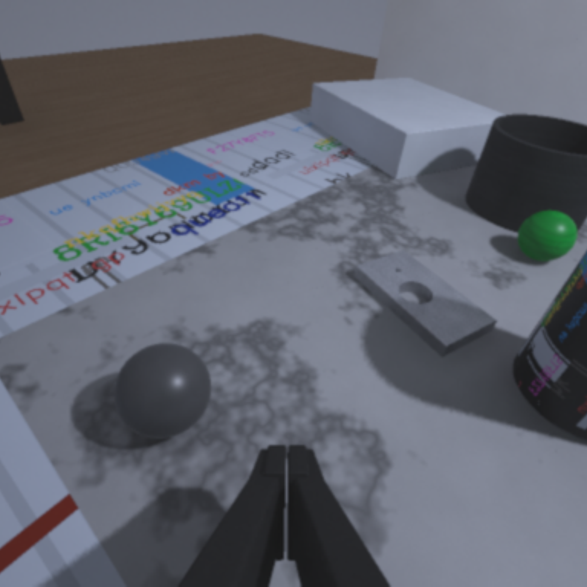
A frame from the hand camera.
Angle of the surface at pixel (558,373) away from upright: 0°
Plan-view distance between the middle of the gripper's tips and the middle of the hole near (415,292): 6 inches
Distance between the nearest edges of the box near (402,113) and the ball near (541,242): 6 inches
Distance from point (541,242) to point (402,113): 9 inches
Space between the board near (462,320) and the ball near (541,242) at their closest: 3 inches
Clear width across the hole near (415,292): 1 inch
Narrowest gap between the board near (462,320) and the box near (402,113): 6 inches
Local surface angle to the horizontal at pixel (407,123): 1°
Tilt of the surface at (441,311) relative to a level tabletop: 0°
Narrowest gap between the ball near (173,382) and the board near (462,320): 5 inches
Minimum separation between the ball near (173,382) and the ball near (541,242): 10 inches
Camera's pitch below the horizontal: 41°
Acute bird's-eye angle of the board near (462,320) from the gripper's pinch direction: 59°
